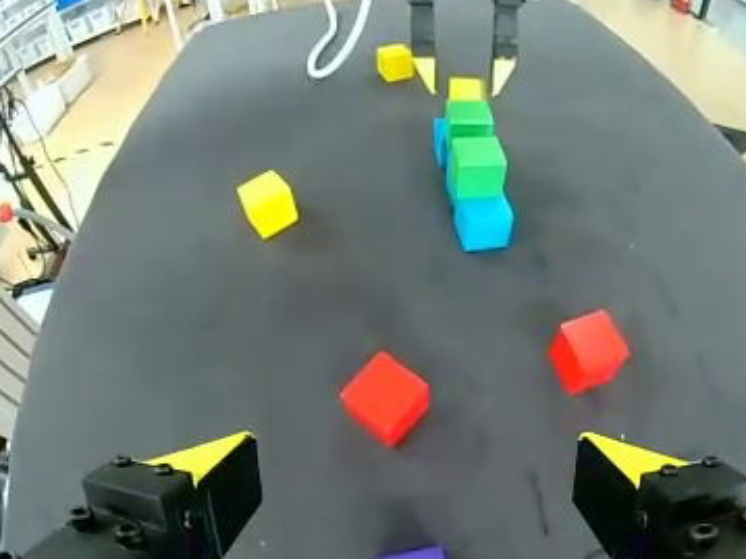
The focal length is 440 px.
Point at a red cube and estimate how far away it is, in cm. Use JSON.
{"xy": [385, 395], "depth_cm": 19.8}
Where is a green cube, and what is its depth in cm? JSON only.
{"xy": [476, 161], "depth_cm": 25.7}
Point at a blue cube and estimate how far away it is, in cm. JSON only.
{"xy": [483, 219], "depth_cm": 27.1}
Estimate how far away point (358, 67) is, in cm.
45.5
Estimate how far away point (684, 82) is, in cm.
213.0
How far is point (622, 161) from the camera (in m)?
0.359
